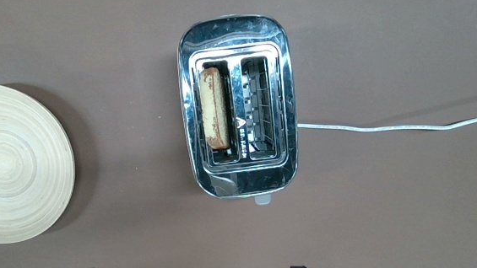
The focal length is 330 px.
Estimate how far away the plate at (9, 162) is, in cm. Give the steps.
True size ≈ 29.8 cm
Opposite edges: (9, 88), (9, 242)
Size in pixels = 242 - 88 = 154 px
Depth = focal length × true size / size in pixels = 330 × 29.8 / 154 = 63.9 cm
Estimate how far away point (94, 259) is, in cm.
67.5
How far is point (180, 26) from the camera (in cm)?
59.8
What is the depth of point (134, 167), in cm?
64.3
